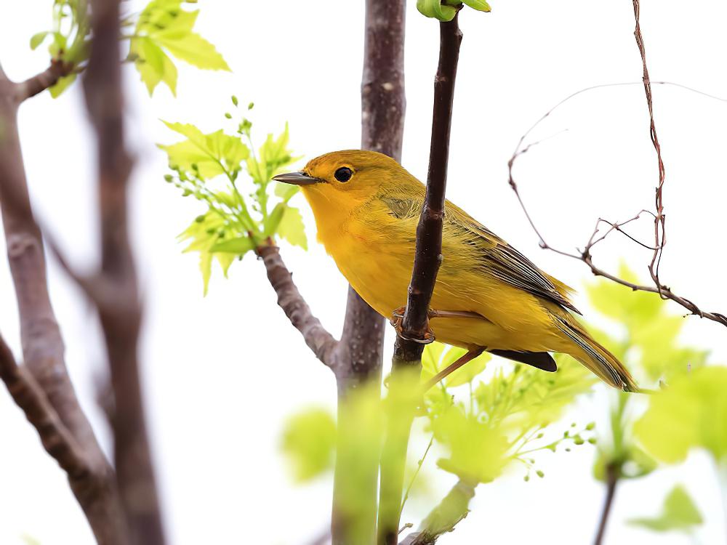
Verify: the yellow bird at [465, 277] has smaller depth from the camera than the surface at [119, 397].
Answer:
No.
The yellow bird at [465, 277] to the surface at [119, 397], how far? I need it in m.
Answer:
The real-world distance between the yellow bird at [465, 277] and the surface at [119, 397] is approximately 0.184 m.
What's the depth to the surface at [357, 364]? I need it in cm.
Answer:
The distance from the camera to the surface at [357, 364] is 34.7 cm.
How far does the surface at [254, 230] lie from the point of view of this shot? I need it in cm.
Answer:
The z-distance from the camera to the surface at [254, 230] is 35.7 cm.
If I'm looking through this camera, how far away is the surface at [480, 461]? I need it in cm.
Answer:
The estimated depth of the surface at [480, 461] from the camera is 22.3 cm.
